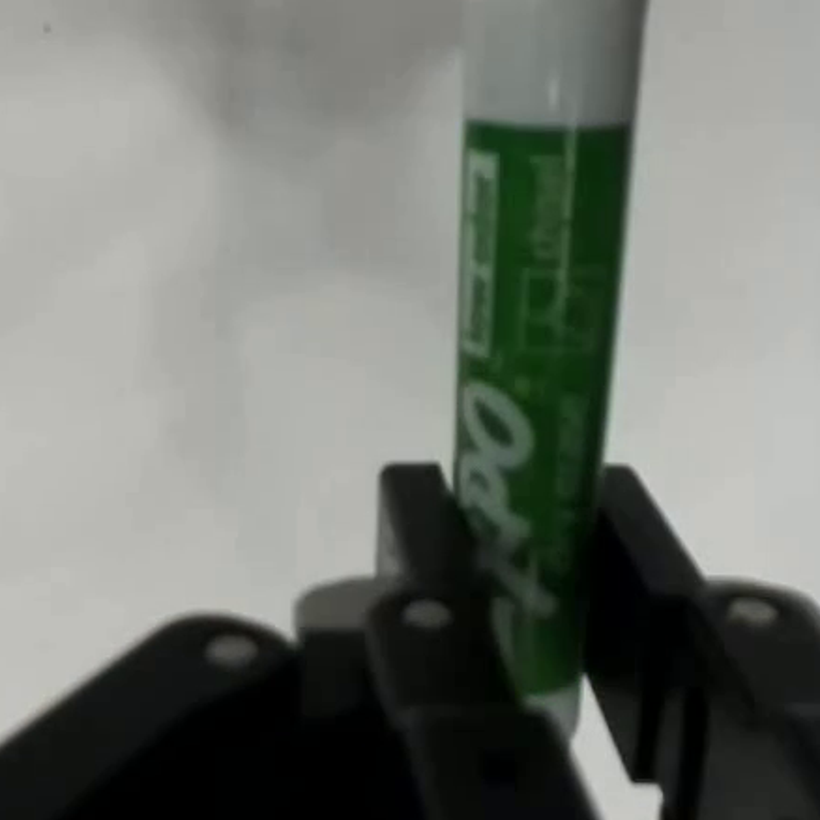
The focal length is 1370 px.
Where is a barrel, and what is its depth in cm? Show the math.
Position in the image: (547, 291)
Edge pixels: (457, 325), (615, 338)
Size in pixels = √((615 - 457)² + (338 - 325)²) = 159 px
Actual size ≈ 1.8 cm
Distance from the camera = focal length · actual size / size in pixels = 1370 · 1.8 / 159 = 15.5 cm
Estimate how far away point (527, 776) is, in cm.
9.7
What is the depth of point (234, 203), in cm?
27.4
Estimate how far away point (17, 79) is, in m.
0.264
